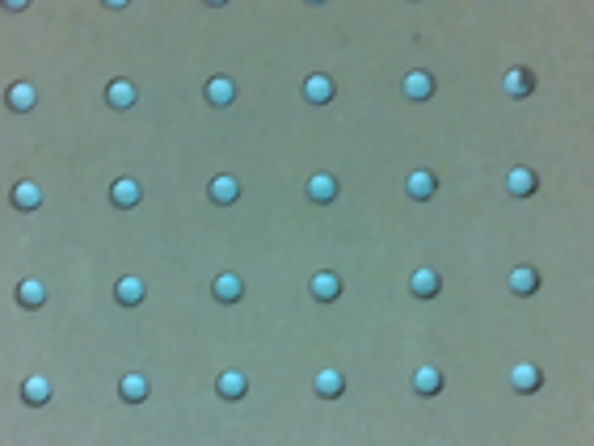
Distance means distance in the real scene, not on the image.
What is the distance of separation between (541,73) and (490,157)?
0.024 m

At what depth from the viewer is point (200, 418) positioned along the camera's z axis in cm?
33.0

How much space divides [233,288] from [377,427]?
0.168 ft

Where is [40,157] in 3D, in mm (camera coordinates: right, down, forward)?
(-65, -17, 329)

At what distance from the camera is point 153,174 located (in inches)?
12.94

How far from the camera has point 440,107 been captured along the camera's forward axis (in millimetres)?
328

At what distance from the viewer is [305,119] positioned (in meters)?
0.328

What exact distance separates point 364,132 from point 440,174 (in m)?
0.022

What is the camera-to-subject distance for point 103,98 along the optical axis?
328mm

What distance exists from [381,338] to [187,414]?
5.4cm

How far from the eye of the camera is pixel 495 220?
0.329 meters

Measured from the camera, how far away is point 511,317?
12.96 inches

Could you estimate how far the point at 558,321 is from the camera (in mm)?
329

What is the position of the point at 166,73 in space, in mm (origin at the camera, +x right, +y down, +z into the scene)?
(-33, -38, 328)

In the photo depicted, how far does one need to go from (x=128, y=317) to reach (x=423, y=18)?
0.107 m

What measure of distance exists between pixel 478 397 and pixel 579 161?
0.214ft

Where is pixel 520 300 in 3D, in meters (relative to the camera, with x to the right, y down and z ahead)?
(0.057, 0.020, 0.329)

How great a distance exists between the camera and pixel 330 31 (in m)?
0.328
